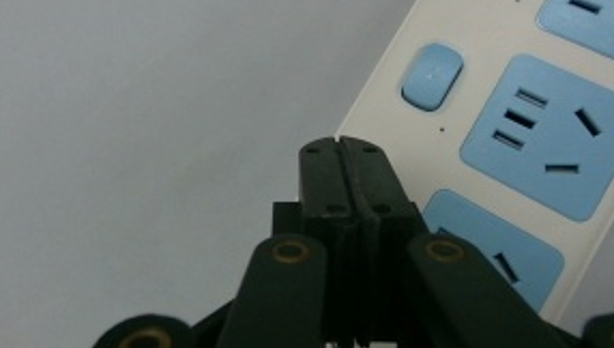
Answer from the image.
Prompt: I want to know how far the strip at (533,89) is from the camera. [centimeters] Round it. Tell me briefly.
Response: From the viewpoint of this photo, the strip at (533,89) is 12 cm away.

